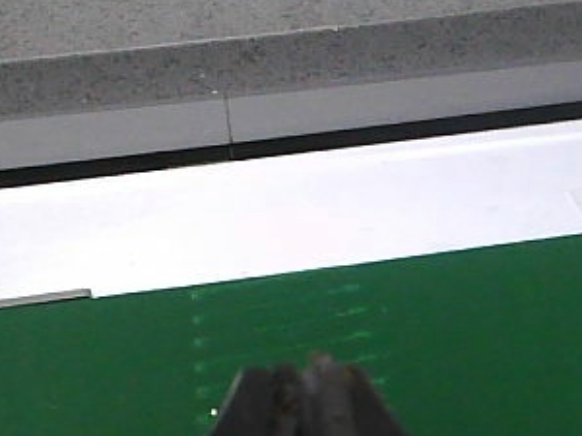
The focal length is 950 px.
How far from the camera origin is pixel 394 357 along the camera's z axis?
42.0 centimetres

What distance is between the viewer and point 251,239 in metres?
0.596

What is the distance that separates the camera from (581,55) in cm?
63.5

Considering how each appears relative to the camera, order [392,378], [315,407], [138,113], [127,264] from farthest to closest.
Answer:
[138,113] > [127,264] > [392,378] > [315,407]

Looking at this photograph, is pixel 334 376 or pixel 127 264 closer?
pixel 334 376

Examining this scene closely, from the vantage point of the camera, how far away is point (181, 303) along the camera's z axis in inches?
17.98

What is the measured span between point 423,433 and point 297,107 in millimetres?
310

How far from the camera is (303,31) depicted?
603 millimetres

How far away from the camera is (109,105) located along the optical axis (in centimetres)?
62.5

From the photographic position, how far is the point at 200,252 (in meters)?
0.588

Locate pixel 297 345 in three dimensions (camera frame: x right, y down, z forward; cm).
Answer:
(0.3, 5.8, 43.1)

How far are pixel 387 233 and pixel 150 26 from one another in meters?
0.204

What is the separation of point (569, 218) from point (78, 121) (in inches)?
12.76

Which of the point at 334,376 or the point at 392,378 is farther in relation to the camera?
the point at 392,378

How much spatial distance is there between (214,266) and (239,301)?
12.5cm

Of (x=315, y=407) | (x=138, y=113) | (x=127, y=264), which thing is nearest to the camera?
(x=315, y=407)

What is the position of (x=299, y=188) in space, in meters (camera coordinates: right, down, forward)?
(0.006, -0.019, 0.634)

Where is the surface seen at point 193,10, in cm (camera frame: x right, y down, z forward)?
(-6.5, -13.8, 63.3)

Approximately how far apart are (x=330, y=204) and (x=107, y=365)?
23.0cm

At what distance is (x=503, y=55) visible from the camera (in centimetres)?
62.9

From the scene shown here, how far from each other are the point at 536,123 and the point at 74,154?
325 millimetres

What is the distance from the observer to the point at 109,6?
0.643 metres

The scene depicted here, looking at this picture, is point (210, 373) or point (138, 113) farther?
point (138, 113)
